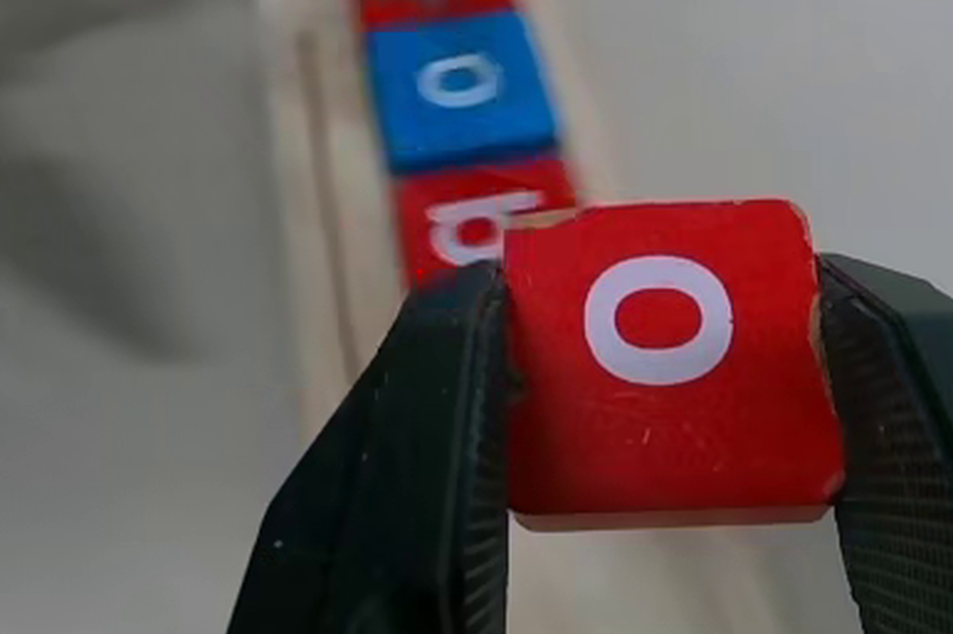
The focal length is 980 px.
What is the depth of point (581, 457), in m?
0.087
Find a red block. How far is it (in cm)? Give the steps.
Location: (677, 405)
Opposite edges: (666, 206), (677, 524)
Size in pixels = √((677 − 666)² + (524 − 206)²) = 318 px
Real size ≈ 3.1 cm
Depth = focal length × real size ÷ size in pixels = 980 × 3.1 ÷ 318 = 9.6 cm
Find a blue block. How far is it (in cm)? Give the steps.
Location: (457, 80)
Opposite edges: (376, 104), (542, 78)
Size in pixels = √((542 − 376)² + (104 − 78)²) = 168 px
Real size ≈ 3.1 cm
Depth = focal length × real size ÷ size in pixels = 980 × 3.1 ÷ 168 = 18.1 cm
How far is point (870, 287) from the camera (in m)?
0.087
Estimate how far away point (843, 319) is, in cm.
8.8
